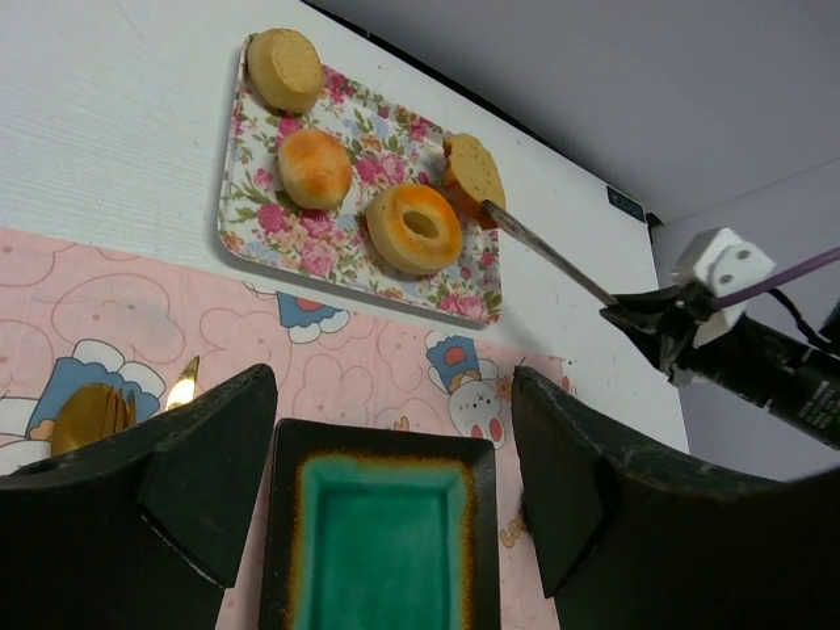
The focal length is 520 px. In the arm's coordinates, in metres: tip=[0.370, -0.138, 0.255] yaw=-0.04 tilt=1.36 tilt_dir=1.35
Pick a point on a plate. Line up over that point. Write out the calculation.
Plate: pixel (381, 541)
Where the gripper would land: (163, 463)
Error right in the image ≈ 0.162 m
Error up in the image ≈ -0.043 m
Image right, in the arm's axes = (cos(yaw), sin(yaw)) = (cos(-0.04), sin(-0.04)) = (0.999, -0.040)
Image up, in the arm's axes = (-sin(yaw), cos(yaw)) = (0.040, 0.999)
Move = error right × image right + error up × image up = 0.162 × (0.999, -0.040) + (-0.043) × (0.040, 0.999) = (0.160, -0.049) m
Goal = tip + move = (0.370, -0.138) + (0.160, -0.049) = (0.530, -0.187) m
Length of the move = √(0.160² + (-0.049)²) = 0.167 m
Lined up to begin with (within 0.02 m)? 0.167 ≥ 0.02, so no
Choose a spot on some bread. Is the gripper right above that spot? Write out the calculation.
Bread: pixel (284, 64)
Where the gripper would land: (163, 463)
Error right in the image ≈ 0.021 m
Error up in the image ≈ 0.309 m
Image right, in the arm's axes = (cos(yaw), sin(yaw)) = (cos(-0.04), sin(-0.04)) = (0.999, -0.040)
Image up, in the arm's axes = (-sin(yaw), cos(yaw)) = (0.040, 0.999)
Move = error right × image right + error up × image up = 0.021 × (0.999, -0.040) + 0.309 × (0.040, 0.999) = (0.033, 0.308) m
Goal = tip + move = (0.370, -0.138) + (0.033, 0.308) = (0.403, 0.170) m
Length of the move = √(0.033² + 0.308²) = 0.310 m
Lined up (within 0.02 m)? 0.310 ≥ 0.02, so no
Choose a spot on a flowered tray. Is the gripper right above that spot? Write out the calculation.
Flowered tray: pixel (395, 147)
Where the gripper would land: (163, 463)
Error right in the image ≈ 0.158 m
Error up in the image ≈ 0.325 m
Image right, in the arm's axes = (cos(yaw), sin(yaw)) = (cos(-0.04), sin(-0.04)) = (0.999, -0.040)
Image up, in the arm's axes = (-sin(yaw), cos(yaw)) = (0.040, 0.999)
Move = error right × image right + error up × image up = 0.158 × (0.999, -0.040) + 0.325 × (0.040, 0.999) = (0.171, 0.318) m
Goal = tip + move = (0.370, -0.138) + (0.171, 0.318) = (0.541, 0.180) m
Length of the move = √(0.171² + 0.318²) = 0.361 m
Lined up (within 0.02 m)? 0.361 ≥ 0.02, so no
